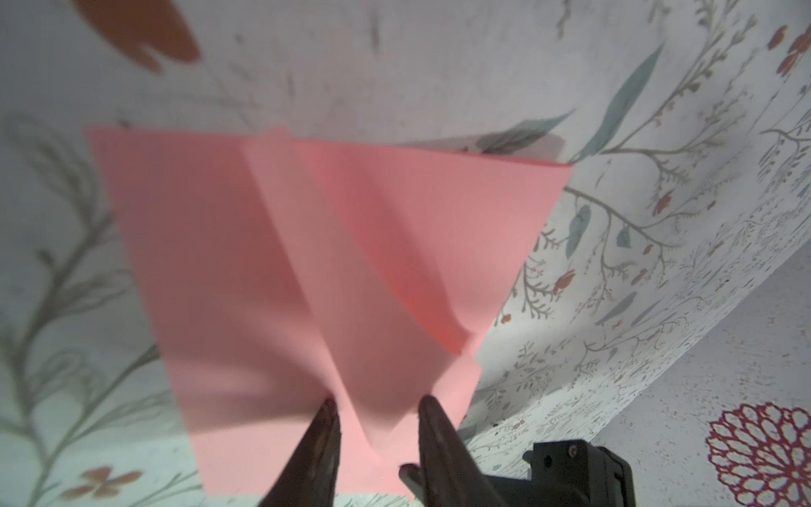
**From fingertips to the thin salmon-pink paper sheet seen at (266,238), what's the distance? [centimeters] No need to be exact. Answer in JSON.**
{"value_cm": 7}

